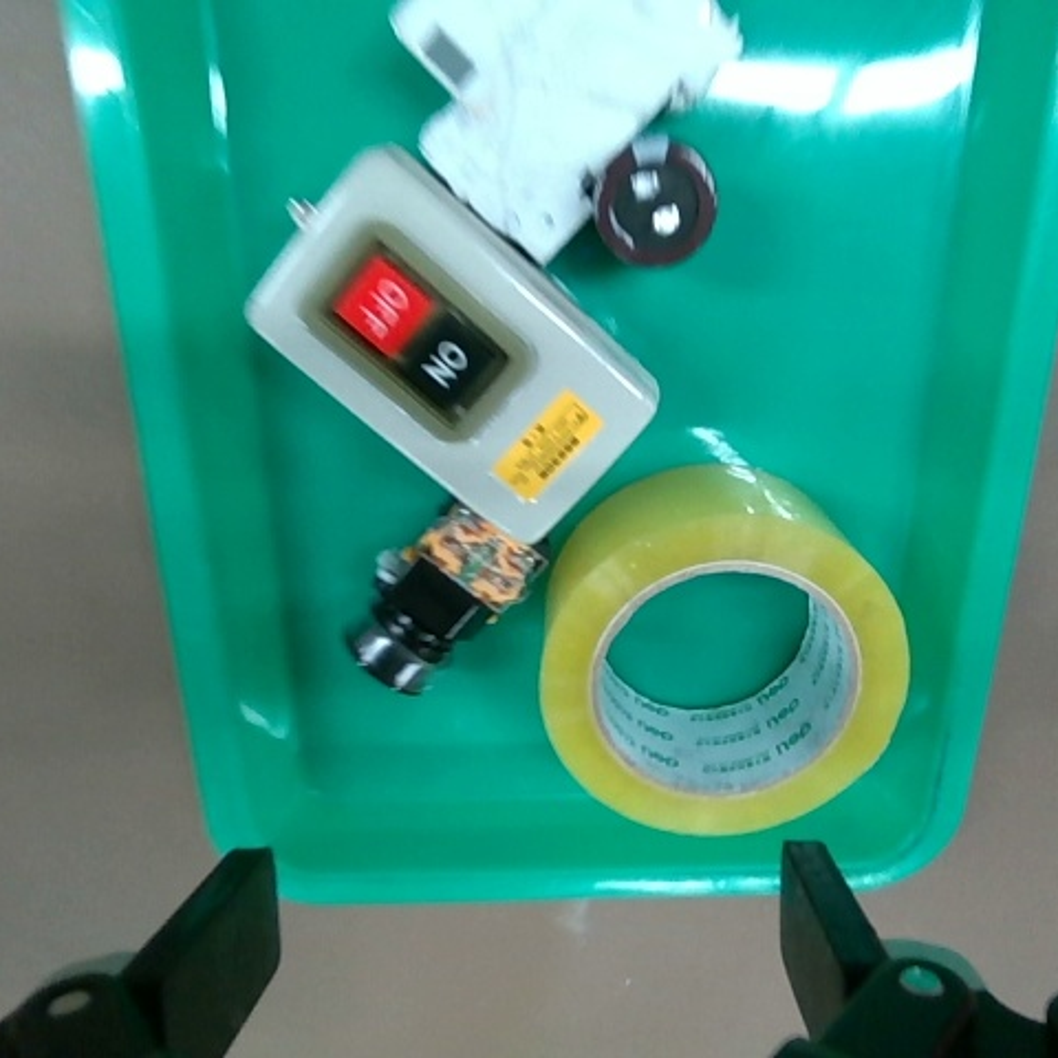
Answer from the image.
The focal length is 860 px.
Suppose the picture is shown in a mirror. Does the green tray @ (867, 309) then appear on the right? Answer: no
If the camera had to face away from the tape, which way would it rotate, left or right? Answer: left
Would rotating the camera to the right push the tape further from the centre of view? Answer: no
